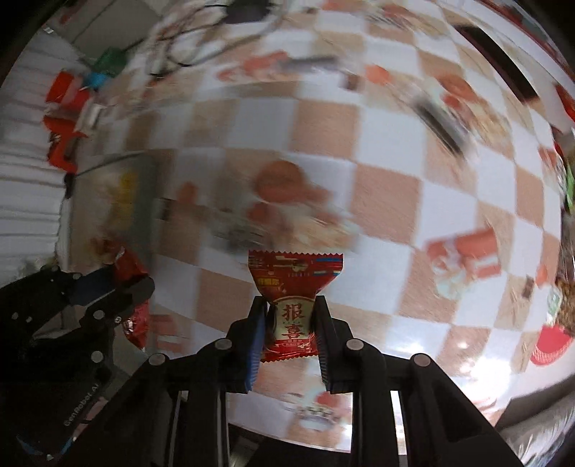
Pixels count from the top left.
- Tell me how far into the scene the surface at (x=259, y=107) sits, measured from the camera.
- About 8.5 in.
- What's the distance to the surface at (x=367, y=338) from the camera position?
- About 7.8 in.
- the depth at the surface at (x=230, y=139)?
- About 8.8 in.
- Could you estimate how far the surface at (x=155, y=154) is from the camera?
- About 9.7 in.
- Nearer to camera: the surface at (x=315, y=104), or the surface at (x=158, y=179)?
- The surface at (x=315, y=104).
